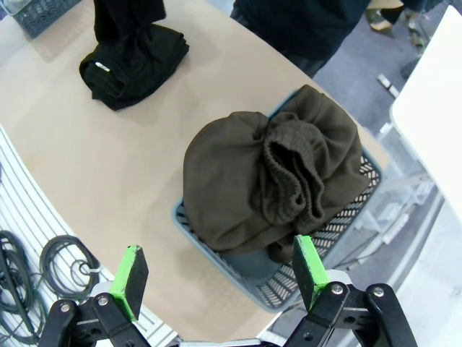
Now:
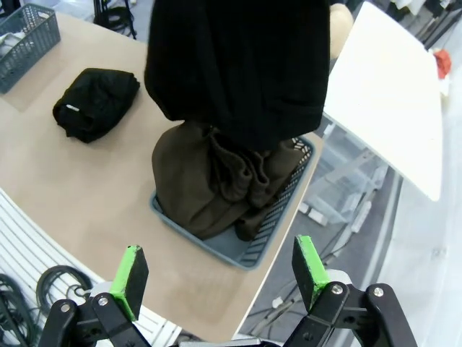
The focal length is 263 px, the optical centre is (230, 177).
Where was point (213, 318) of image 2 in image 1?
[220, 335]
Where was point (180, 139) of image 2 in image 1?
[224, 139]
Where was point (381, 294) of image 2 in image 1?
on the gripper
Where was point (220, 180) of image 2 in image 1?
[265, 196]
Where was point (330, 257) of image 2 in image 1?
[354, 263]
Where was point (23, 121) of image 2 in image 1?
[48, 73]
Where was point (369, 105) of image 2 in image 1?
[442, 126]
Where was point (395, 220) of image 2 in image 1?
[427, 240]
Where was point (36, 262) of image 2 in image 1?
[45, 227]
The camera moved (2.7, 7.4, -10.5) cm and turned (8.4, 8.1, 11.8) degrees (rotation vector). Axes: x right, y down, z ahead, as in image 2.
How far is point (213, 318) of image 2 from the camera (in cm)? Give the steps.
Match in image 1: (220, 335)
Lens distortion: too large to triangulate
Estimated depth ~ 50.0 cm
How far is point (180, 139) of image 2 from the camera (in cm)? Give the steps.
Match in image 1: (224, 139)
Lens distortion: small
Without the rotation = (224, 139) rotated by (-8.4, -8.1, -11.8) degrees = (183, 183)
Shift in y = 183 - 139 = 44 px
Pixels from centre = 183 - 177 = 6 px
Depth = (focal length * move down - pixels from centre * move ahead) / shift = (263 * 7.4 - 6 * (-10.5)) / 44 = (1946.2 - (-63)) / 44 = 2009.2 / 44 = 45.7 cm
